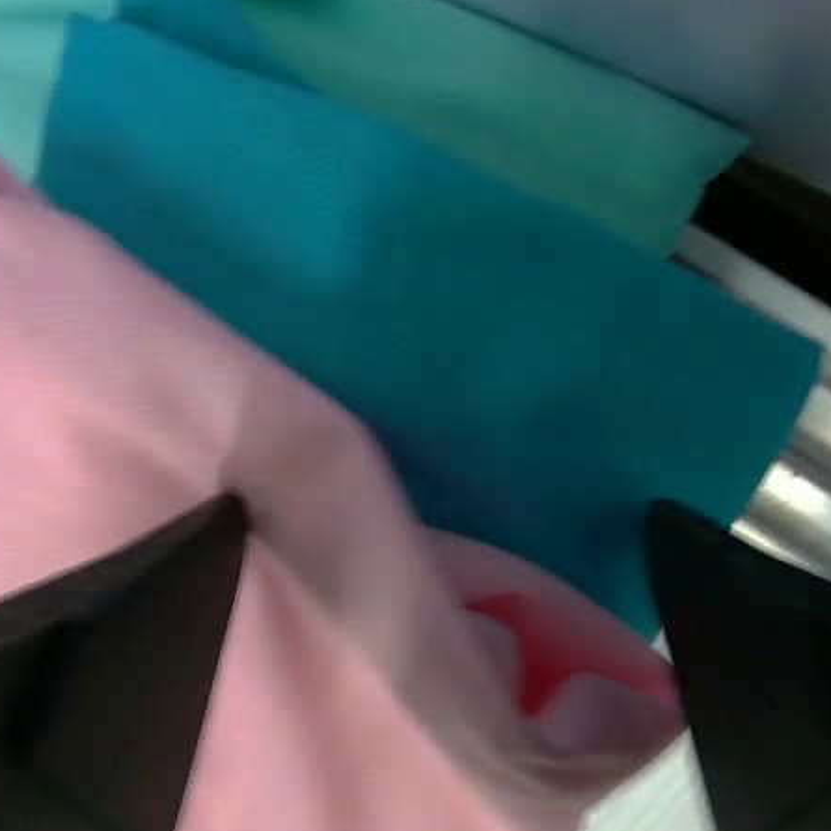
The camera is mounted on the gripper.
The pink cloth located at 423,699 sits 0.040 m from the gripper's fingertips.
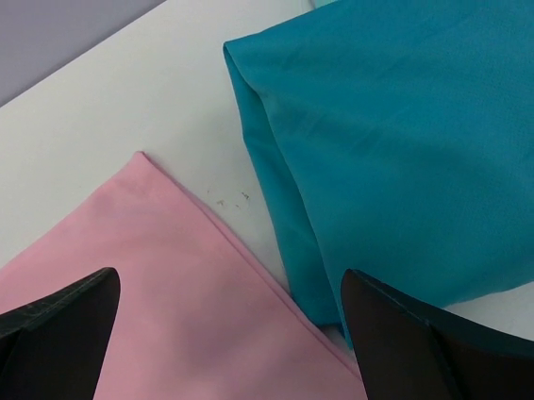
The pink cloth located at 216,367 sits 0.091 m from the gripper's fingertips.
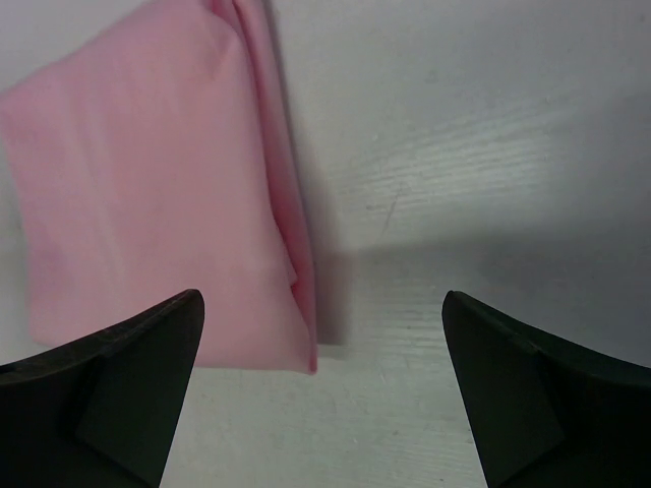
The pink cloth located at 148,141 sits 0.187 m from the gripper's fingertips.
